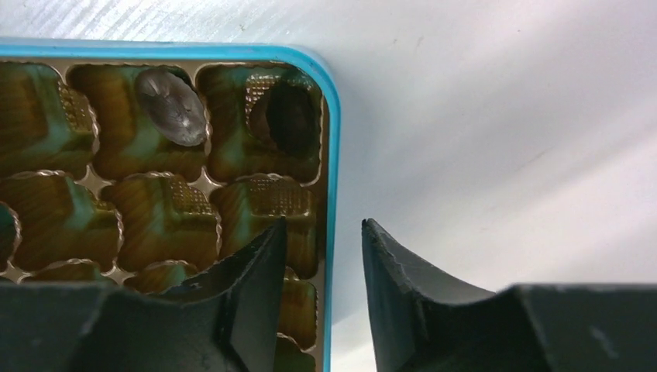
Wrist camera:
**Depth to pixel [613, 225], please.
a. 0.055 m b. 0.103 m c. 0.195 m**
c.

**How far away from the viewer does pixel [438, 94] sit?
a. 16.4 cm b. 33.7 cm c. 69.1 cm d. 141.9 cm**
a.

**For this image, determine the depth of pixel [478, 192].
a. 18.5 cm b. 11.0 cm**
a.

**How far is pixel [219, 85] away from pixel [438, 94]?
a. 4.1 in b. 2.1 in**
a.

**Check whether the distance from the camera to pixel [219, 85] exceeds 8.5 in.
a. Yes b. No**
b.

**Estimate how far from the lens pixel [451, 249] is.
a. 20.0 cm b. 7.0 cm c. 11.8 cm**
a.

